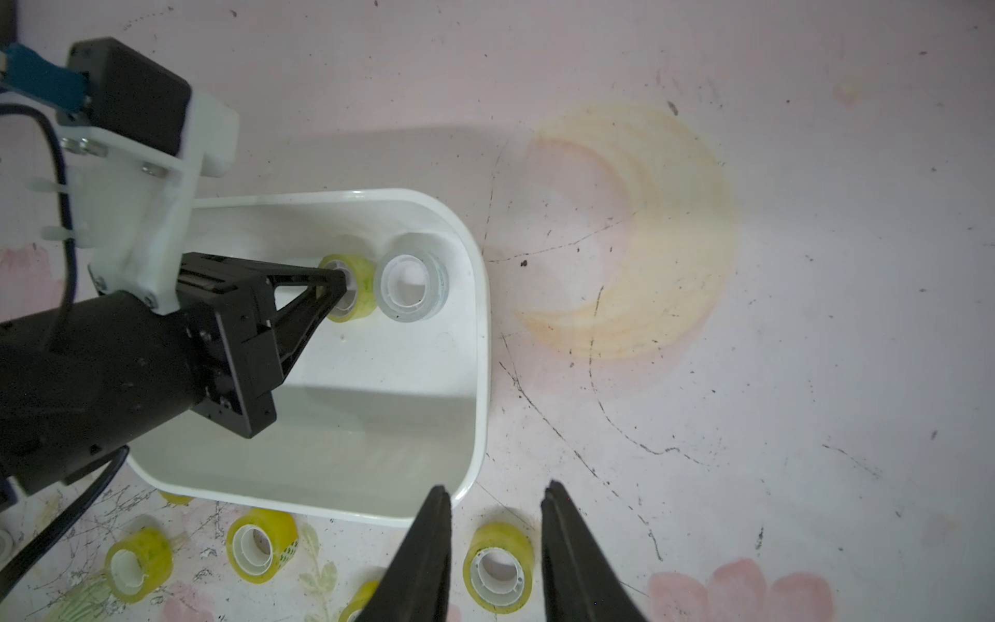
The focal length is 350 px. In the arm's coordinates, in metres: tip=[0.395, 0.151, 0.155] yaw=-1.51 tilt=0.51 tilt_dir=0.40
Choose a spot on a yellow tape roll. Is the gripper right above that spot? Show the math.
Yellow tape roll: at (499, 555)
Where the gripper would land: (534, 390)
Offset right in the picture ~ -0.025 m
Offset up in the picture ~ -0.110 m
Picture right, in the arm's axes = (cos(yaw), sin(yaw)) = (cos(-1.51), sin(-1.51)) = (0.061, -0.998)
Picture up, in the arm's axes = (-sin(yaw), cos(yaw)) = (0.998, 0.061)
Move = offset right * picture right + offset up * picture up = -0.025 * (0.061, -0.998) + (-0.110) * (0.998, 0.061) = (-0.111, 0.018) m
Target = tip + move = (0.395, 0.151) + (-0.111, 0.018) = (0.284, 0.169) m
Distance to move = sqrt((-0.111)**2 + 0.018**2) = 0.112 m
Lined up (within 0.02 m)? 0.112 >= 0.02, so no
